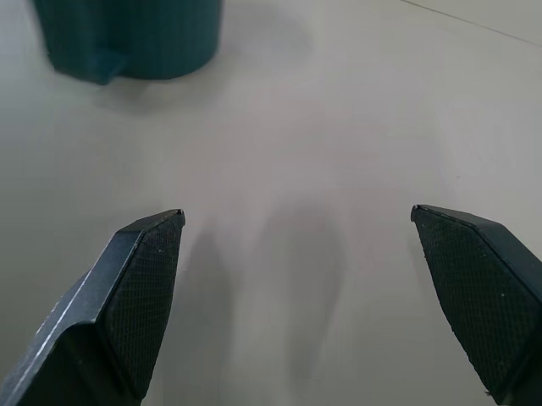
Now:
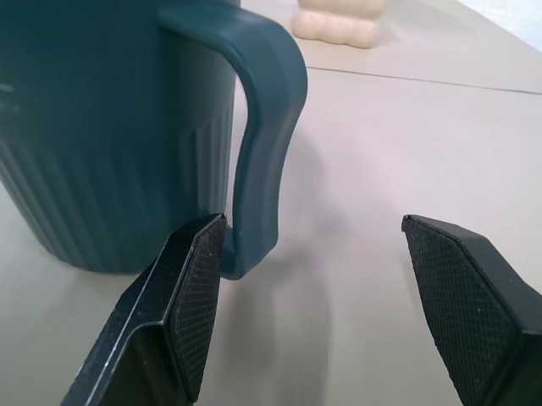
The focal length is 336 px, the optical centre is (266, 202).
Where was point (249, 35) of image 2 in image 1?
out of view
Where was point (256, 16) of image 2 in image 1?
out of view
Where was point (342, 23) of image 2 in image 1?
out of view
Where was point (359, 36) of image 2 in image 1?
out of view
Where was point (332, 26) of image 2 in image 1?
out of view
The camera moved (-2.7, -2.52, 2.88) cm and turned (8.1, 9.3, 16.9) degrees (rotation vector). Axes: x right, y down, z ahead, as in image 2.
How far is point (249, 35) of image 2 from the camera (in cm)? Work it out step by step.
Match in image 1: out of view, so can't triangulate
Estimated depth ≈ 6.2 cm
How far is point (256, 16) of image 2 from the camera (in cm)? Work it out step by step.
Match in image 1: out of view, so can't triangulate
Estimated depth ≈ 6.9 cm
